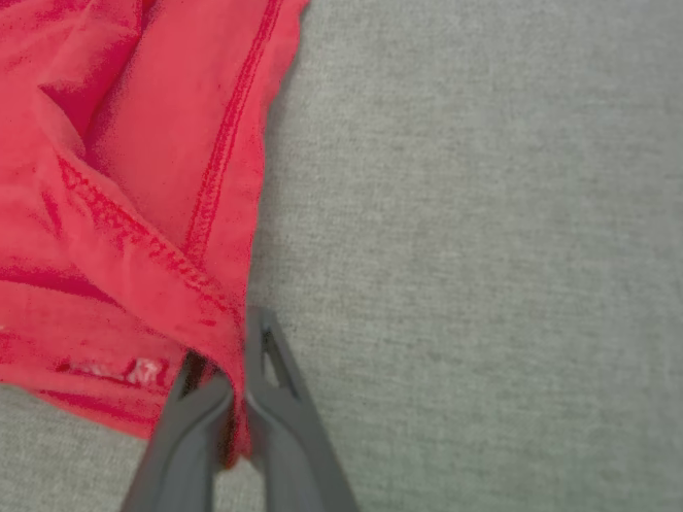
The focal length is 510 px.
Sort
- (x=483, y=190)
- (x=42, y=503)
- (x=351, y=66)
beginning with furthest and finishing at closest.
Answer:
(x=351, y=66)
(x=483, y=190)
(x=42, y=503)

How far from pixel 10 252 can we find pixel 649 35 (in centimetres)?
23.2

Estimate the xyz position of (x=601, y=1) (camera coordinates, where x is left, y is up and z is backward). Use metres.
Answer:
(-0.096, 0.095, -0.216)

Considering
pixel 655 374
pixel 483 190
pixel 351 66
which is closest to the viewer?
pixel 655 374

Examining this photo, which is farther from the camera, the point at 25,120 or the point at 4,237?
the point at 25,120

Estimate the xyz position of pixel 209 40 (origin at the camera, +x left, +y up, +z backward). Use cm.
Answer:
(5.0, 8.2, -18.9)

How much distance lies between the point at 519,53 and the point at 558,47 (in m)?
0.014

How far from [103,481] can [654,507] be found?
0.131 metres

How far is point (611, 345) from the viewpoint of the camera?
0.463ft

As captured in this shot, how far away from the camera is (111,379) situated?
0.400ft

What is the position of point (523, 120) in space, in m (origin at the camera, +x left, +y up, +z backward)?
(-0.057, 0.043, -0.180)

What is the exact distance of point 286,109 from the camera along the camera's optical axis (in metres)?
0.180

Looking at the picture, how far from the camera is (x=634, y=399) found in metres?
0.135

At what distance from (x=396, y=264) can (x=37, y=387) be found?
0.107 m

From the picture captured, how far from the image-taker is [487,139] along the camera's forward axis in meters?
0.175

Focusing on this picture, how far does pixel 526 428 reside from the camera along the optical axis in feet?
0.425

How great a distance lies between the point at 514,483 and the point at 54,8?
0.809ft

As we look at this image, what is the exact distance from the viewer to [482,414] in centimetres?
13.1

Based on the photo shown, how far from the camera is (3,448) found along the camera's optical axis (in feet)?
0.389

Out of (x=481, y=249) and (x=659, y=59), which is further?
(x=659, y=59)

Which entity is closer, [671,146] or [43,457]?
[43,457]

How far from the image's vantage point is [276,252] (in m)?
0.149
